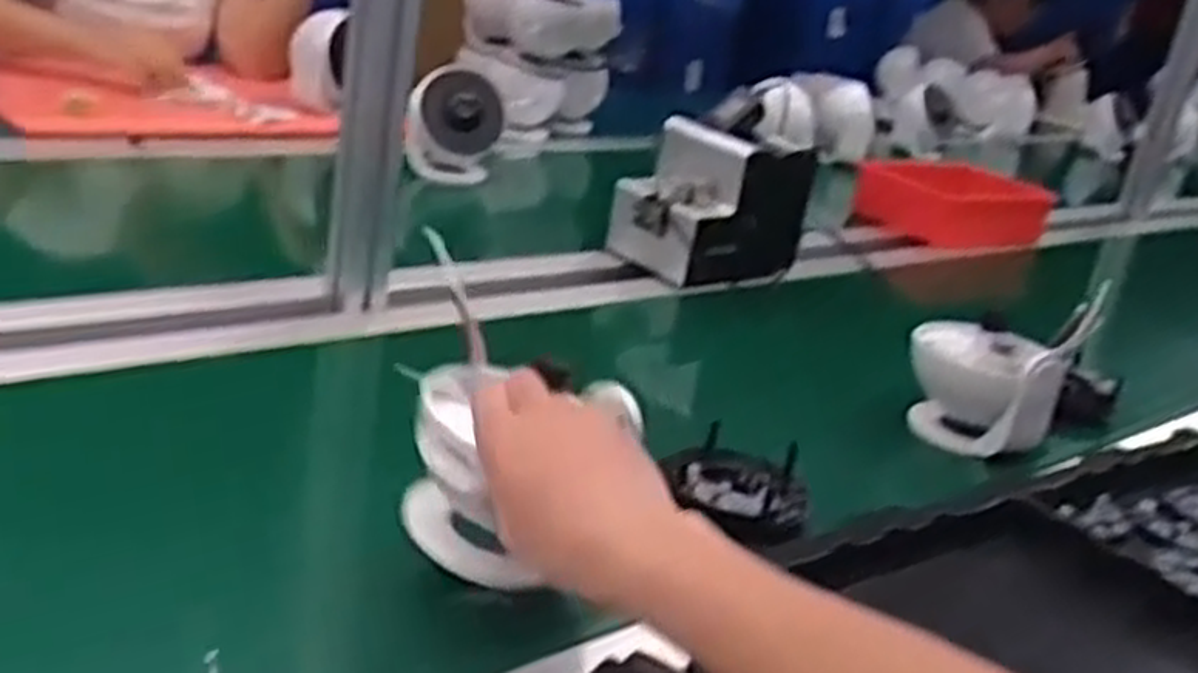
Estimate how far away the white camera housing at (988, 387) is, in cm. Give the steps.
Edges: (910, 363), (1070, 363)
Physical size ≈ 13.3 cm
Size in pixels = 1070 - 910 = 160 px
Focal length ≈ 1170 px
Distance from the camera = focal length · physical size / size in pixels = 1170 · 13.3 / 160 = 97.3 cm
